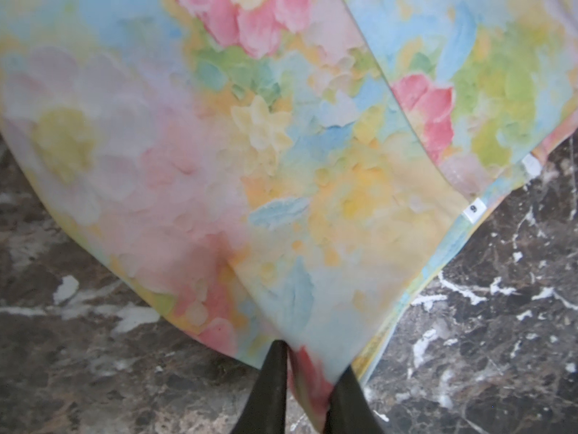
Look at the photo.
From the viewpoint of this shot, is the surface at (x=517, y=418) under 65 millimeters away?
No
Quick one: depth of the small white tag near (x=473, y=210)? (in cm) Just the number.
10.7
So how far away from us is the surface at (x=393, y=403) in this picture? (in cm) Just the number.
11.9
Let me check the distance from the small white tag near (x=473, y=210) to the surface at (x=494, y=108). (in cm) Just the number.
4.3
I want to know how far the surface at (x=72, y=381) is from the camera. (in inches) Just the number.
4.3
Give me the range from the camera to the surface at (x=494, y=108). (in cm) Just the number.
10.3
